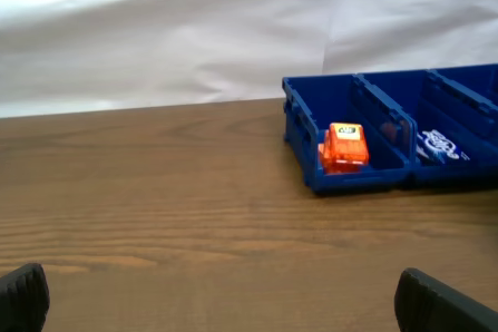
Query: How much more forward travel do the fingers need to be level with the tray located at <400, 172>? A rough figure will do.
Result: Approximately 0.26 metres
Query: Give me the fingertip distance to the orange candy located at <344, 147>. A rough figure will do.
Result: Approximately 0.33 metres
Query: How far across, left or right, is the tray located at <400, 172> from the jaws? A rough figure will do.
Result: Right: 0.17 metres
